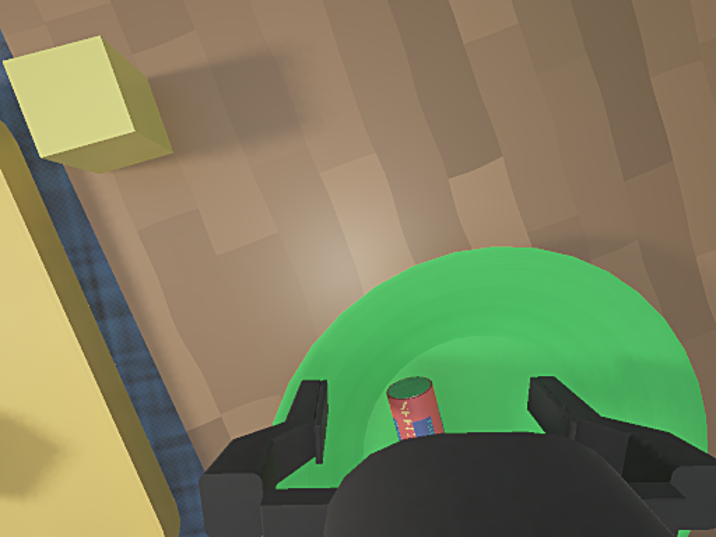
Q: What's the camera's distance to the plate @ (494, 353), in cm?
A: 17.5
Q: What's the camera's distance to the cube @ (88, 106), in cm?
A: 12.4
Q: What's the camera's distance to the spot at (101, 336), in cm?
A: 16.2
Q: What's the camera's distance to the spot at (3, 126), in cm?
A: 15.0
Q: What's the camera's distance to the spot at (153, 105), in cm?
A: 15.1
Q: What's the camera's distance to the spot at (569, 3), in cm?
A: 16.8
